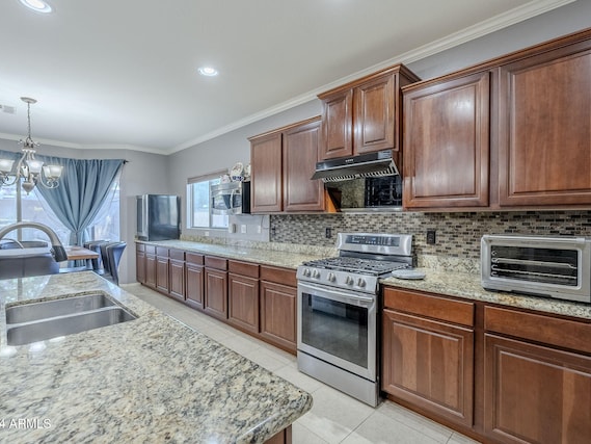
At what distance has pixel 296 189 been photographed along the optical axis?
10.2 ft

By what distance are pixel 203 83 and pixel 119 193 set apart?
350cm

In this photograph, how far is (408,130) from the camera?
2.22 meters

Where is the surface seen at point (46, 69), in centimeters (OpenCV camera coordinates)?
(-223, -137, 286)

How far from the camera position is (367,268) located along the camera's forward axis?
225 cm

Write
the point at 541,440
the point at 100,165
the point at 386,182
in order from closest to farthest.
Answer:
the point at 541,440 < the point at 386,182 < the point at 100,165

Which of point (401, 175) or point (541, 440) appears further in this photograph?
point (401, 175)

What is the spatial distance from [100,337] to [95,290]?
0.74 meters

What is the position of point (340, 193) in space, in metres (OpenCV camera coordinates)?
(0.45, -0.28, 3.02)

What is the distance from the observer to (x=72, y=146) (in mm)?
5571

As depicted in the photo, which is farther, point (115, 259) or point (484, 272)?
point (115, 259)

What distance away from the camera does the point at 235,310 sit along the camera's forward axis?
3411 millimetres

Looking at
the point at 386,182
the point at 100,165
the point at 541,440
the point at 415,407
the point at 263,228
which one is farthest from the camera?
the point at 100,165

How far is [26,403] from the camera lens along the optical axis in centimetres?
69

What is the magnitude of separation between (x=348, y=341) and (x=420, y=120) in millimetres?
1668

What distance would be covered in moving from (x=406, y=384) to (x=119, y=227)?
547cm

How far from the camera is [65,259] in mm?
1375

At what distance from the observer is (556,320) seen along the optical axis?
1.41 meters

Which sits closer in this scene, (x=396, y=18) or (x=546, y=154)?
(x=546, y=154)

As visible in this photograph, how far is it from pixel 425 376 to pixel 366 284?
650 millimetres

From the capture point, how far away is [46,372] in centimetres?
83

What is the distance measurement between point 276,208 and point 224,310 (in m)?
1.33

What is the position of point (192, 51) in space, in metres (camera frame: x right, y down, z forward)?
(-0.83, -1.39, 2.54)
